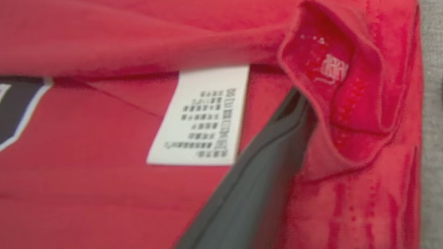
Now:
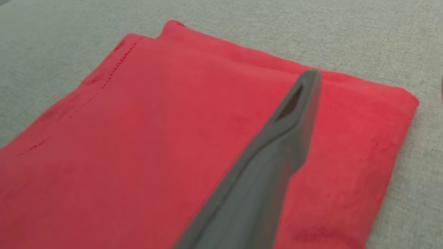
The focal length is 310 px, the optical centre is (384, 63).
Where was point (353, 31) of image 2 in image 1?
out of view
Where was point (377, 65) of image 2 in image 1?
out of view
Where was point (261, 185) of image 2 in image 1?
on the gripper
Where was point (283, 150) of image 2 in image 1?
on the gripper
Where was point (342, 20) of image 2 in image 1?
out of view
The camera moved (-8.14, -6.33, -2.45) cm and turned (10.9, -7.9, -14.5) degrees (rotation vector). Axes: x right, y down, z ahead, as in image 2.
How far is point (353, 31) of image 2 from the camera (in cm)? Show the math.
In image 1: out of view, so can't triangulate
Depth ≈ 26.0 cm
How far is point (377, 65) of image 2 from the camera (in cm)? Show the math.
In image 1: out of view, so can't triangulate
Depth ≈ 22.5 cm
